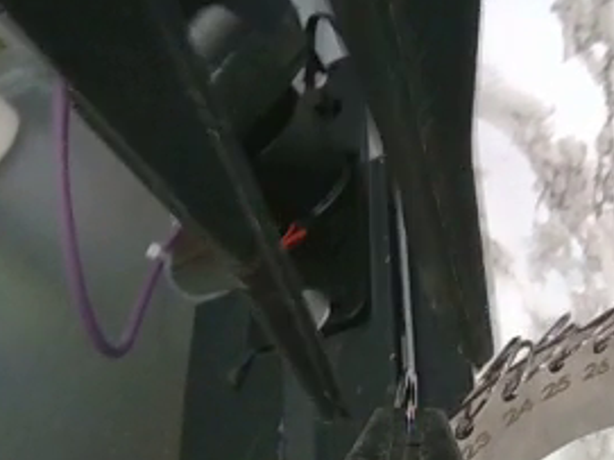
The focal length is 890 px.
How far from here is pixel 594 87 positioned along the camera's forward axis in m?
0.451

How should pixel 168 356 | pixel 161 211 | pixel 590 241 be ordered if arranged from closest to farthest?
pixel 590 241 → pixel 168 356 → pixel 161 211

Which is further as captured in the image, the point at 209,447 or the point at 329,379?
the point at 209,447

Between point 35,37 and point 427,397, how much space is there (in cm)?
32.3

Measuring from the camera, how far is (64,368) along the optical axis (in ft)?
1.838

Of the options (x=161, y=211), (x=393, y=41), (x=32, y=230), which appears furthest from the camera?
(x=32, y=230)

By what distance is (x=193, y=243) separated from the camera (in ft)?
1.837

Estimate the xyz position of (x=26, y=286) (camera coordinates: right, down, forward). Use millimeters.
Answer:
(-187, 40, 635)

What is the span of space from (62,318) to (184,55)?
500mm

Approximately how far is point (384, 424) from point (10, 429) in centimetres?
47.1

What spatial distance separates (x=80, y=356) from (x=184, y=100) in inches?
18.33

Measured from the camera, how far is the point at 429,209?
5.18 inches

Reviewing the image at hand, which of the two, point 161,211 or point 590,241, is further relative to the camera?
point 161,211

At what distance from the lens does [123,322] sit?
55.2 cm

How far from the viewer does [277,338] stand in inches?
5.31

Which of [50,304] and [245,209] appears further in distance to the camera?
[50,304]

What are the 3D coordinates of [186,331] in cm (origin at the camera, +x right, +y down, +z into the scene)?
(-6.6, 5.8, 51.5)

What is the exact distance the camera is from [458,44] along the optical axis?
12.0cm

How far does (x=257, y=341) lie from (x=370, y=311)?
0.066m

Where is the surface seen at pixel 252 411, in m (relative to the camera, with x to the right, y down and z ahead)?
(-0.027, 0.091, 0.451)

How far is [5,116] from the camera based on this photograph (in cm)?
76.0

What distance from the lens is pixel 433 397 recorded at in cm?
40.2

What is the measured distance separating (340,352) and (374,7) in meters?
0.342
